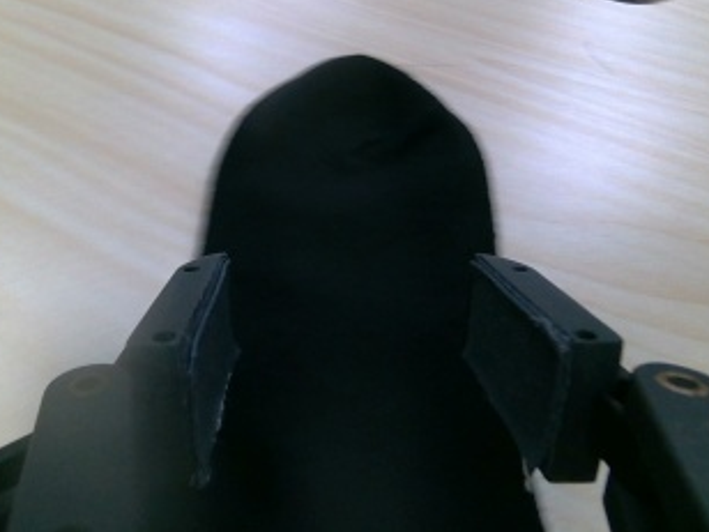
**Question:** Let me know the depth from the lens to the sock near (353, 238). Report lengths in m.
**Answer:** 0.120 metres.

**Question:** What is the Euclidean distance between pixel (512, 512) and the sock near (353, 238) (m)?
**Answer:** 0.064 metres.

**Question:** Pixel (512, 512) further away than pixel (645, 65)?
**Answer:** Nope.

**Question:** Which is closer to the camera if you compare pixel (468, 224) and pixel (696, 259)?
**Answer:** Pixel (468, 224).

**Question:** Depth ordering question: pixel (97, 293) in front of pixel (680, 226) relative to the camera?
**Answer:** Yep.

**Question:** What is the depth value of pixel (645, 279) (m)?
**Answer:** 0.146 metres.

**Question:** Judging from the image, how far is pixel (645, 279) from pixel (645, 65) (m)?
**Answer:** 0.098 metres.

